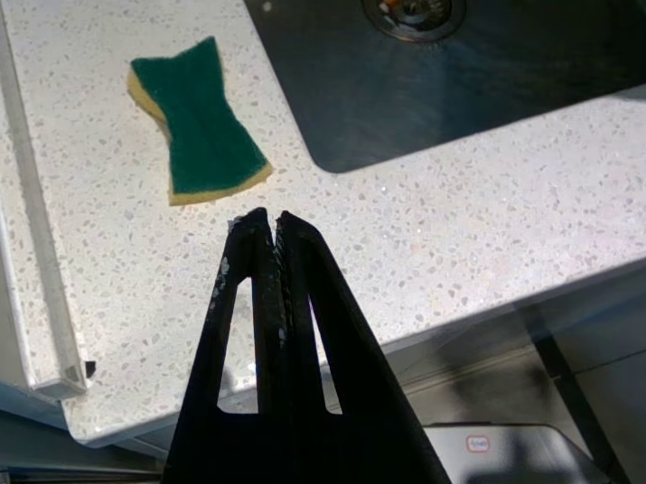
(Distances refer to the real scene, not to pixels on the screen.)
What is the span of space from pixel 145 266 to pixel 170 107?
9.7 cm

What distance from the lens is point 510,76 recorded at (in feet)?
2.235

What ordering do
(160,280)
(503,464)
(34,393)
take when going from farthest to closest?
(503,464)
(160,280)
(34,393)

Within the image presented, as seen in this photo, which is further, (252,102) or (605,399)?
(605,399)

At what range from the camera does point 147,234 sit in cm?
31.8

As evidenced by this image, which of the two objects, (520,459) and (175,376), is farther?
(520,459)

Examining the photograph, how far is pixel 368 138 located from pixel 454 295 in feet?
1.096

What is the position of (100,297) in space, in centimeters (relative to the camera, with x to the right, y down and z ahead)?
(-11.8, 2.9, 30.0)

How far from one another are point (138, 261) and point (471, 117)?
44.5 centimetres

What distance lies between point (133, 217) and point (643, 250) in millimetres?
276

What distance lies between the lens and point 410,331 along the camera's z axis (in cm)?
31.2

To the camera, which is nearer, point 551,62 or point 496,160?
point 496,160

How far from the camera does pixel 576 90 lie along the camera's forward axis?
0.683 m

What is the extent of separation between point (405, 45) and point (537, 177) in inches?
14.85

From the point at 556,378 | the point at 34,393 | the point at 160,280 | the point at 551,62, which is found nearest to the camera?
the point at 34,393

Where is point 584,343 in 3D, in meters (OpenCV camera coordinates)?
(0.415, 0.166, 1.035)

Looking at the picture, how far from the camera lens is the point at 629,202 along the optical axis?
0.358 m

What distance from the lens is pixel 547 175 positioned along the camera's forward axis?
359mm

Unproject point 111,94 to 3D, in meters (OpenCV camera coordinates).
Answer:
(-0.130, -0.092, 0.352)

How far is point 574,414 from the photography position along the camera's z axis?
3.598 ft

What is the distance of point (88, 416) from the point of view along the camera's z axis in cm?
27.6

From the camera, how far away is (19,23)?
36.5cm

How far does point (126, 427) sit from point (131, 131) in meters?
0.172
